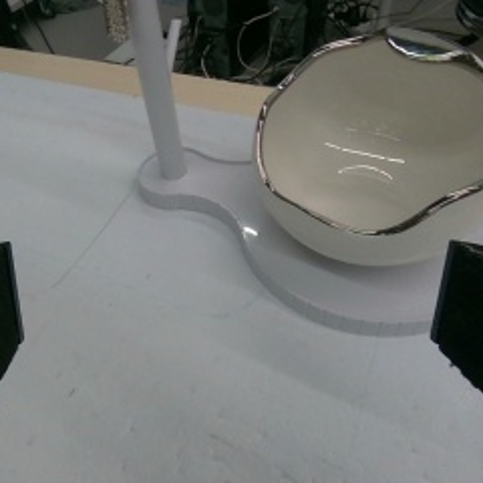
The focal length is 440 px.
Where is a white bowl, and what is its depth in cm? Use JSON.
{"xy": [387, 123], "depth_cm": 27.9}
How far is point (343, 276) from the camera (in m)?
0.26
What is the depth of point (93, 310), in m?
0.29
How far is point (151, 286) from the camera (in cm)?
29.4
